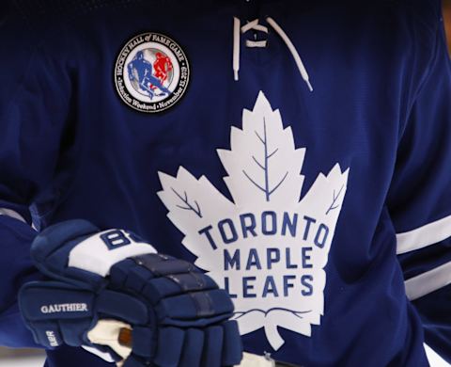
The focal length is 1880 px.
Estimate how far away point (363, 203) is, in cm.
215.1
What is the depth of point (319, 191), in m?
2.111
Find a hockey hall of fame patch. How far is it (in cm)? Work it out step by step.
Pixel: (151, 72)
Edge pixels: (147, 112), (156, 33)
Size in pixels = √((156 - 147)² + (112 - 33)²) = 80 px
Physical size ≈ 8.7 cm
Distance from the camera = focal length × physical size / size in pixels = 1880 × 8.7 / 80 = 204.4 cm
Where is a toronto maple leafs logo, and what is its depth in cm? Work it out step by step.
Pixel: (261, 226)
Edge pixels: (244, 109), (282, 344)
Size in pixels = √((282 - 244)² + (344 - 109)²) = 238 px
Physical size ≈ 26.5 cm
Distance from the camera = focal length × physical size / size in pixels = 1880 × 26.5 / 238 = 209.3 cm
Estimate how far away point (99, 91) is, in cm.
206.0
